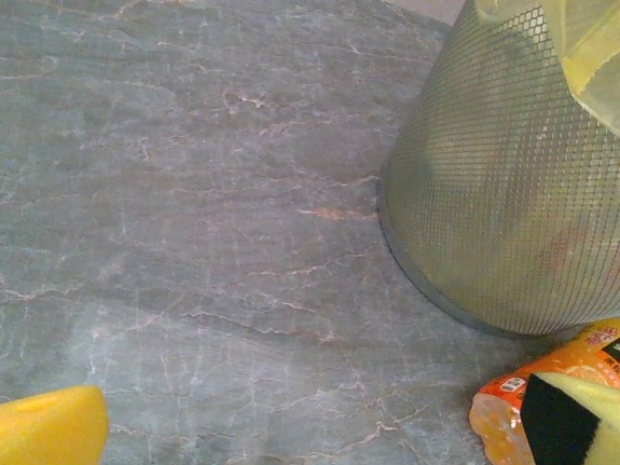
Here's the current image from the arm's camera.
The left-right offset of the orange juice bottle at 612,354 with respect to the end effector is 20 centimeters to the right.
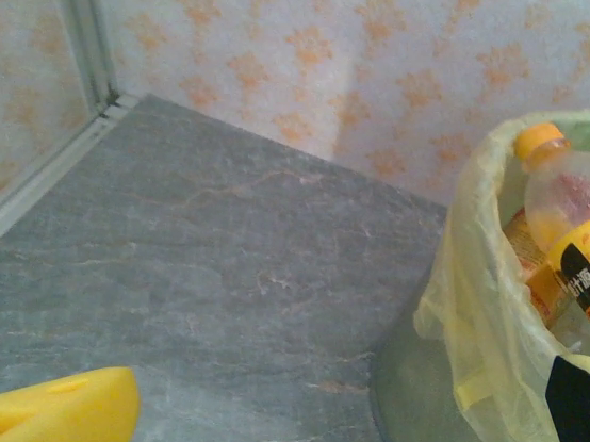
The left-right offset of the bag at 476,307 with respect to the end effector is 7 centimeters to the right.
